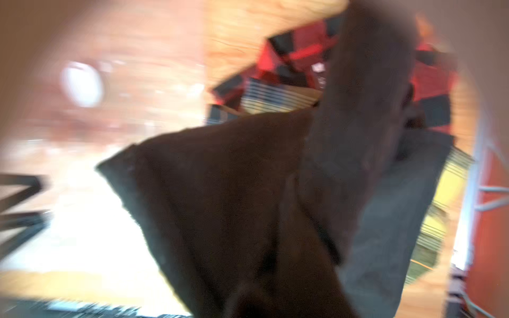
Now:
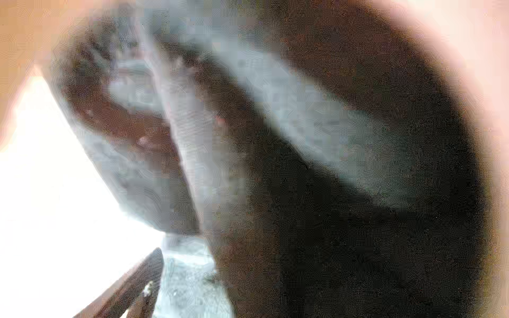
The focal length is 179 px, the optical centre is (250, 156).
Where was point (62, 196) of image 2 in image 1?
[97, 180]
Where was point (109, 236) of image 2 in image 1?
[119, 200]
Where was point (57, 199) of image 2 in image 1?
[94, 183]
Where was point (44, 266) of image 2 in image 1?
[80, 228]
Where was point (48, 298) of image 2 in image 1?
[78, 253]
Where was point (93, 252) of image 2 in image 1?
[109, 213]
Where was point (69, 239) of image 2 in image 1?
[97, 207]
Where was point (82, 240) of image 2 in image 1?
[104, 205]
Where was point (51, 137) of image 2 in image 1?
[96, 150]
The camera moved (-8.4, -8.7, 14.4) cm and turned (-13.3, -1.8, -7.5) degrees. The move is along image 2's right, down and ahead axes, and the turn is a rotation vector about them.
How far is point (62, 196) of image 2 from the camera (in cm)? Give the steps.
Same point in image 1: (97, 180)
Lens distortion: small
With the camera's turn undone = (97, 180) rotated by (13.3, 1.8, 7.5) degrees = (106, 119)
Parallax in y = 119 - 196 = -77 px
Pixels from centre = 119 - 156 = -37 px
Depth = (focal length * move down - pixels from centre * move ahead) / parallax = (179 * (-8.7) - (-37) * 14.4) / (-77) = (-1557.3 - (-532.8)) / (-77) = -1024.5 / (-77) = 13.3 cm
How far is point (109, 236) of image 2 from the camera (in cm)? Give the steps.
Same point in image 1: (119, 200)
Lens distortion: small
With the camera's turn undone = (119, 200) rotated by (13.3, 1.8, 7.5) degrees = (128, 141)
Parallax in y = 141 - 236 = -95 px
Pixels from centre = 141 - 156 = -15 px
Depth = (focal length * move down - pixels from centre * move ahead) / parallax = (179 * (-8.7) - (-15) * 14.4) / (-95) = (-1557.3 - (-216)) / (-95) = -1341.3 / (-95) = 14.1 cm
